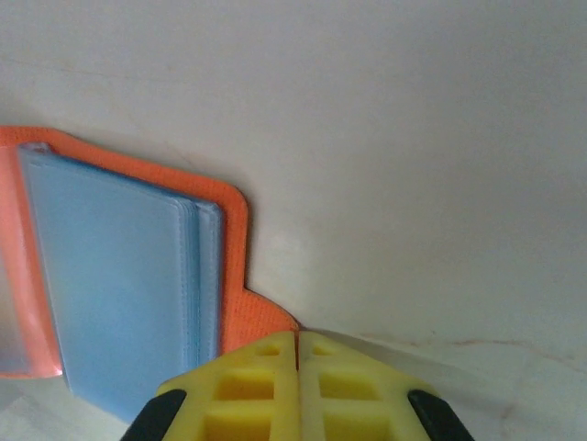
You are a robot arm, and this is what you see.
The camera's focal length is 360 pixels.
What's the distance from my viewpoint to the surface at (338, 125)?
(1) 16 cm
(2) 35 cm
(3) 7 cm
(3)
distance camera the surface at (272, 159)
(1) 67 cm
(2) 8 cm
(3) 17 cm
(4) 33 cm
(2)
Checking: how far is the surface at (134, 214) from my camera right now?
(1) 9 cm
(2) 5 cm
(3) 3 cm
(1)
